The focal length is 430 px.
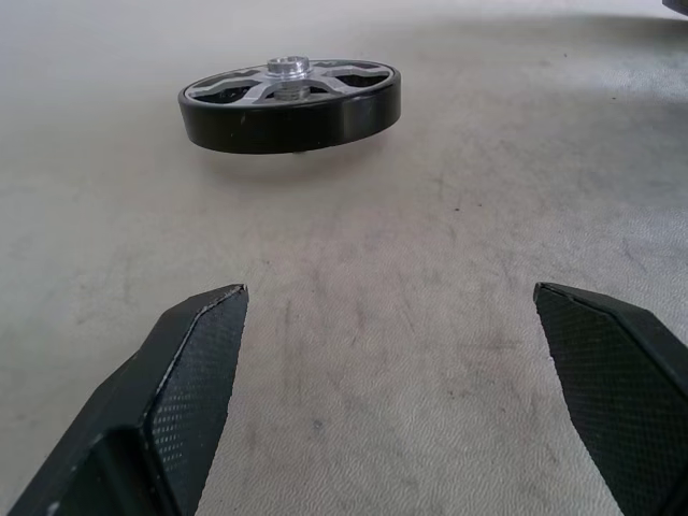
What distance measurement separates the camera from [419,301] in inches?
4.83

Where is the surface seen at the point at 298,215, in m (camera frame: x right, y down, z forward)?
(-0.016, -0.016, 0.147)

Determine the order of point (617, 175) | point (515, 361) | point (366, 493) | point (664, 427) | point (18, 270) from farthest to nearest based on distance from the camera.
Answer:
1. point (617, 175)
2. point (18, 270)
3. point (515, 361)
4. point (366, 493)
5. point (664, 427)

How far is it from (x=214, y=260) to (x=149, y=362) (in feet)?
0.24

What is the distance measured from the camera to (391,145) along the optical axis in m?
0.17

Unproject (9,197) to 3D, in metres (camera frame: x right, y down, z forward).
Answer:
(-0.124, -0.024, 0.153)

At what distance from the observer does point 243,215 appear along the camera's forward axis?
0.483ft

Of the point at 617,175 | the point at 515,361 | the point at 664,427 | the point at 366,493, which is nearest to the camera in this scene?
the point at 664,427

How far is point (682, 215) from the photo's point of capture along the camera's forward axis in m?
0.15

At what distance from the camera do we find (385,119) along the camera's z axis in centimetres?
15.1

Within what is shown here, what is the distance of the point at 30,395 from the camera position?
104 millimetres

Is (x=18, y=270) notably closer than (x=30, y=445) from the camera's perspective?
No

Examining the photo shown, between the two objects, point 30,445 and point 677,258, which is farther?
point 677,258

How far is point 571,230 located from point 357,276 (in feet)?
0.25

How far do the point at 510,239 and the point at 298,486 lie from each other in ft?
0.32

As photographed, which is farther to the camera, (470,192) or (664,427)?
(470,192)

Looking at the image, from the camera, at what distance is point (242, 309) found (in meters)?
0.10

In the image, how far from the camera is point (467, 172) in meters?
0.16

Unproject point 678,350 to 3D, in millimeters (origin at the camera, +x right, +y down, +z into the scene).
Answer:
(52, 14, 64)

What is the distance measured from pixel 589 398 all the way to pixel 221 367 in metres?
0.07

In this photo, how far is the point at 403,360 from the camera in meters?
0.11

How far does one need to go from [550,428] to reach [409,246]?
65 millimetres

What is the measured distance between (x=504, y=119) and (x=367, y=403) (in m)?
0.14
